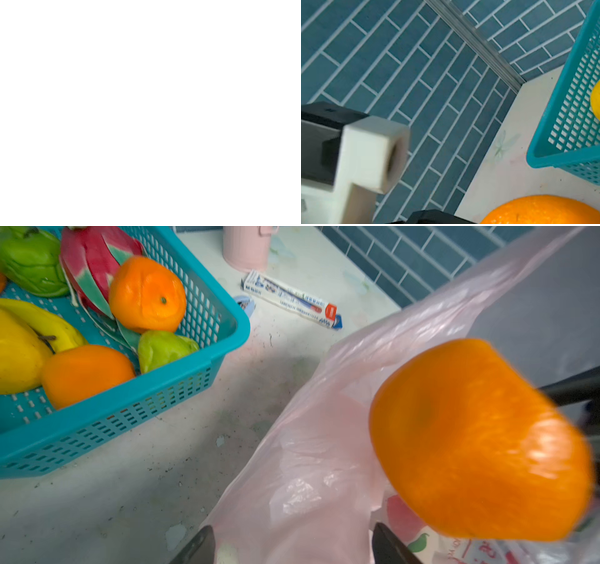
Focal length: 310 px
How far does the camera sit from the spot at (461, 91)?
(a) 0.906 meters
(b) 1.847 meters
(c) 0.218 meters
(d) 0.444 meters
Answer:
(a) 0.906 meters
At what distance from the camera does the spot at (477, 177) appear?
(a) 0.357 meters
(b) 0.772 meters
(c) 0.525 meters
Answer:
(b) 0.772 meters
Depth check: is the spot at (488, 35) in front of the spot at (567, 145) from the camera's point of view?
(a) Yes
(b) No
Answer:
(b) No
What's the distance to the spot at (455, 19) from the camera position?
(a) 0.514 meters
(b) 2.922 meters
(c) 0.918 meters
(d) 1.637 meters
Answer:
(c) 0.918 meters
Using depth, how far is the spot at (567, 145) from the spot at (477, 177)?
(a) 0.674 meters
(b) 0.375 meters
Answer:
(b) 0.375 meters
